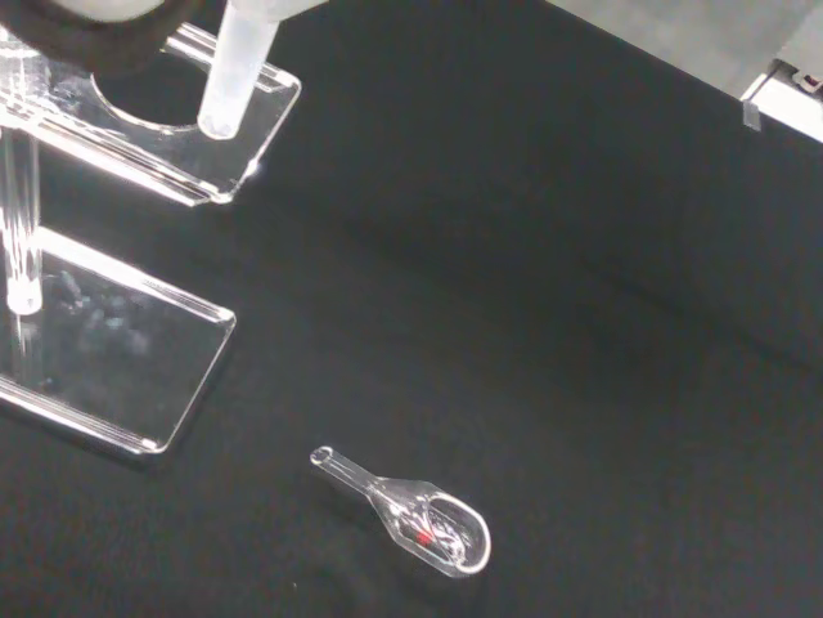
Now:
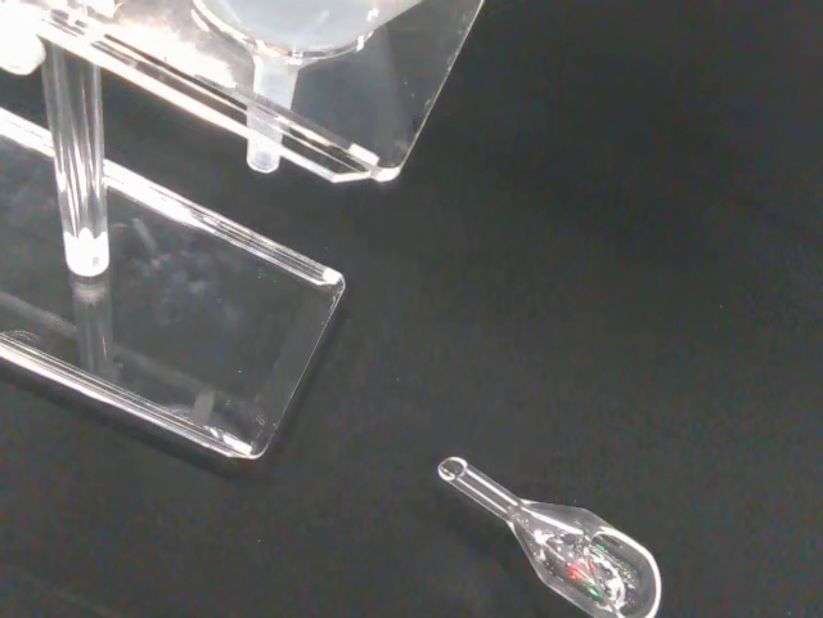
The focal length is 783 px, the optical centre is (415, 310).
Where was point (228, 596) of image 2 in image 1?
[136, 557]
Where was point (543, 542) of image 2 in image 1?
[397, 514]
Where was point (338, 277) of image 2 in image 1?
[231, 315]
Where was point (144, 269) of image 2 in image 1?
[70, 309]
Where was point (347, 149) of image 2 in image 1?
[198, 184]
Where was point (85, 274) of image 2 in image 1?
[22, 313]
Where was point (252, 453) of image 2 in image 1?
[156, 448]
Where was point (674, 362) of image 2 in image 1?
[509, 377]
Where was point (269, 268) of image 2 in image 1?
[173, 309]
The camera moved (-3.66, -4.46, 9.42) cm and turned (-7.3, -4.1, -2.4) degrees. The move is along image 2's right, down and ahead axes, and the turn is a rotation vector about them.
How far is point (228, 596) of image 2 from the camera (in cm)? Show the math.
Match in image 1: (136, 557)
Lens distortion: small
With the camera's turn undone = (136, 557) rotated by (7.3, 4.1, 2.4) degrees = (197, 437)
Disparity in y = 437 - 596 = -159 px
Pixels from centre = 437 - 310 = 127 px
Depth = (focal length * move down - pixels from centre * move ahead) / disparity = (783 * (-4.46) - 127 * 9.42) / (-159) = (-3492.18 - 1196.34) / (-159) = -4688.52 / (-159) = 29.5 cm
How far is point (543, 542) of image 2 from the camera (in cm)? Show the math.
Match in image 1: (397, 514)
Lens distortion: small
With the camera's turn undone = (397, 514) rotated by (7.3, 4.1, 2.4) degrees = (447, 411)
Disparity in y = 411 - 542 = -131 px
Pixels from centre = 411 - 310 = 101 px
Depth = (focal length * move down - pixels from centre * move ahead) / disparity = (783 * (-4.46) - 101 * 9.42) / (-131) = (-3492.18 - 951.42) / (-131) = -4443.6 / (-131) = 33.9 cm
